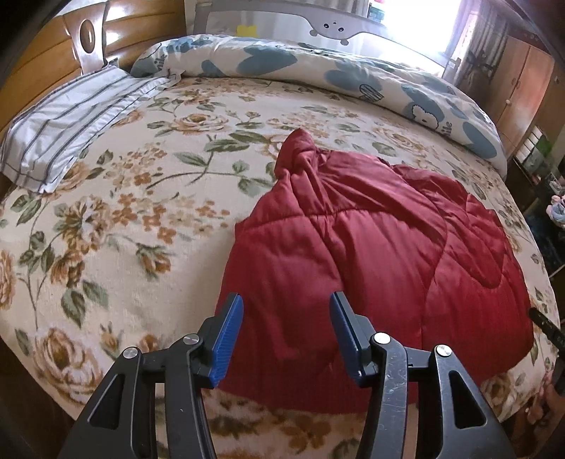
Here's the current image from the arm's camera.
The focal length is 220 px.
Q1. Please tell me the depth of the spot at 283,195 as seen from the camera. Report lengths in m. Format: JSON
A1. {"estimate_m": 0.197}

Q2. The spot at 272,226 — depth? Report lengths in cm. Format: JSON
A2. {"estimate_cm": 17.6}

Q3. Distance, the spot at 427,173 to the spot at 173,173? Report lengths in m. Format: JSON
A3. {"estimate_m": 0.431}

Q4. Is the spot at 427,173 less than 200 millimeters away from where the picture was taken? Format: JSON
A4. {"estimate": false}

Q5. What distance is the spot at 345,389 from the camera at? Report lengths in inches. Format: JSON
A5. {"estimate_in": 5.0}

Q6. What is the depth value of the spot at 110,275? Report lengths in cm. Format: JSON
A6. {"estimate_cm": 22.0}

